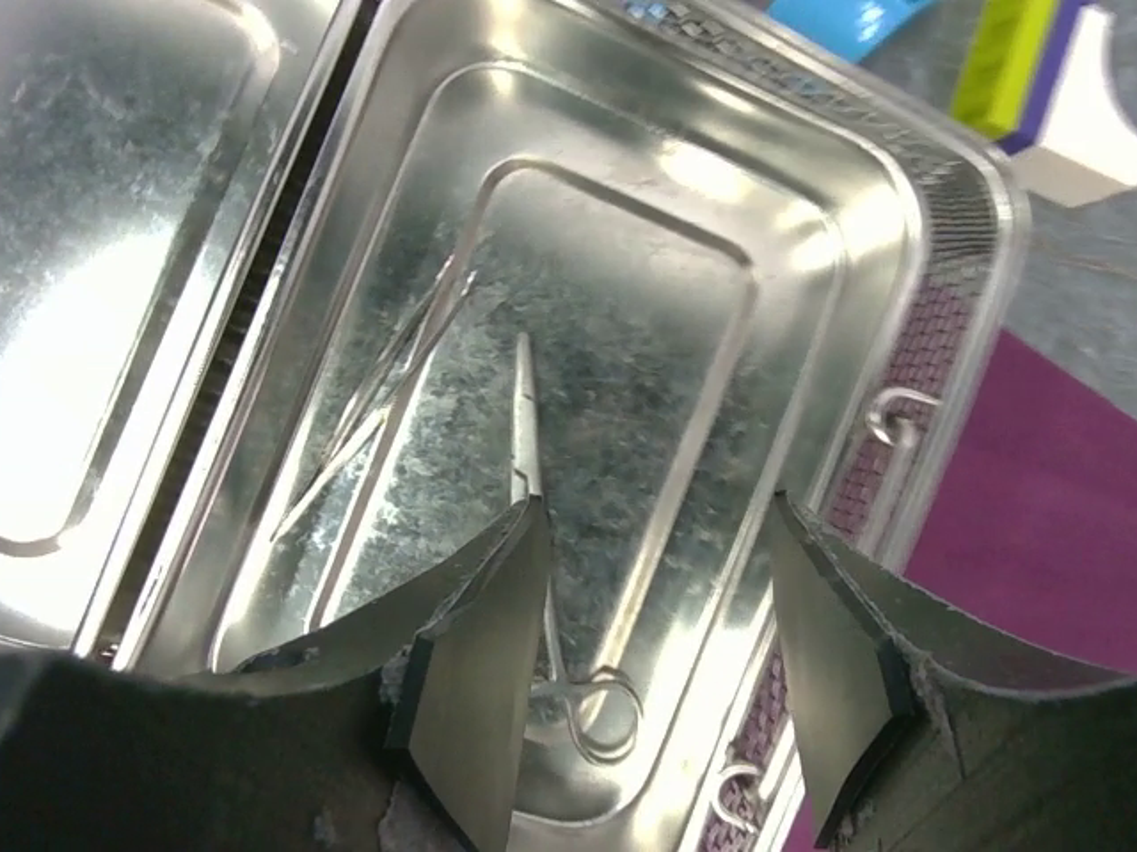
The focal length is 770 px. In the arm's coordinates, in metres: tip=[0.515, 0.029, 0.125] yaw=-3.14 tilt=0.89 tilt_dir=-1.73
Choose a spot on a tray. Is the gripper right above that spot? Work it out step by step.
Tray: pixel (112, 110)
Going straight down, the gripper lands at: (600, 476)
Gap right in the image ≈ -0.142 m
Gap up in the image ≈ 0.107 m
Image right, in the arm's axes = (cos(yaw), sin(yaw)) = (cos(-3.14), sin(-3.14)) = (-1.000, -0.002)
Image up, in the arm's axes = (-sin(yaw), cos(yaw)) = (0.002, -1.000)
Move = gap right × image right + gap up × image up = -0.142 × (-1.000, -0.002) + 0.107 × (0.002, -1.000) = (0.142, -0.107) m
Goal = tip + move = (0.515, 0.029) + (0.142, -0.107) = (0.657, -0.078) m
Length of the move = √(0.142² + (-0.107)²) = 0.178 m
Lined up (within 0.02 m)? 0.178 ≥ 0.02, so no
